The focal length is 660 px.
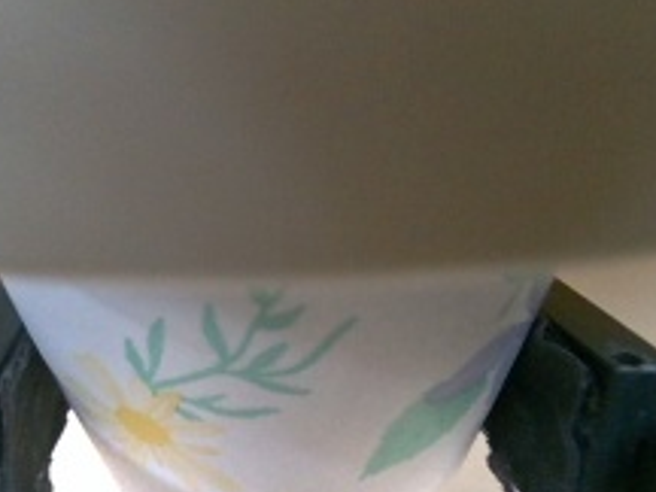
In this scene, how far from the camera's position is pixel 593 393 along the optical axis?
0.08 m

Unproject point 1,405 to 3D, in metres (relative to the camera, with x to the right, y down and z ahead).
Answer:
(-0.034, 0.017, 0.065)

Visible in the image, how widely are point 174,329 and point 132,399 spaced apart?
1.2 cm

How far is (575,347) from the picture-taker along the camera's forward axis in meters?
0.08

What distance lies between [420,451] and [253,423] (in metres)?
0.02

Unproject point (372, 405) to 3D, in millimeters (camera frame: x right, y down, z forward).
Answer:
(4, 15, 64)

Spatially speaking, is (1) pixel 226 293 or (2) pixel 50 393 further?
(2) pixel 50 393

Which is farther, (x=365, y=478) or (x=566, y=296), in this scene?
(x=566, y=296)

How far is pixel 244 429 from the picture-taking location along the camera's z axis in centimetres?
6.3

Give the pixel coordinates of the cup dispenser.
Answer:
[205,53]

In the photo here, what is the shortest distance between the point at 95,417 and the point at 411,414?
3.3 cm

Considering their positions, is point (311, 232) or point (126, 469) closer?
point (311, 232)

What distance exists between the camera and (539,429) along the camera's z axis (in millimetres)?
85

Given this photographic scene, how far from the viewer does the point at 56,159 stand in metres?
0.04

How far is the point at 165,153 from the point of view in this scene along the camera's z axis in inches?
1.72

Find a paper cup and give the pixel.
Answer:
[256, 432]

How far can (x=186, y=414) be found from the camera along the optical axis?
6.2 centimetres

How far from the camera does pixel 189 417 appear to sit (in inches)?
2.44
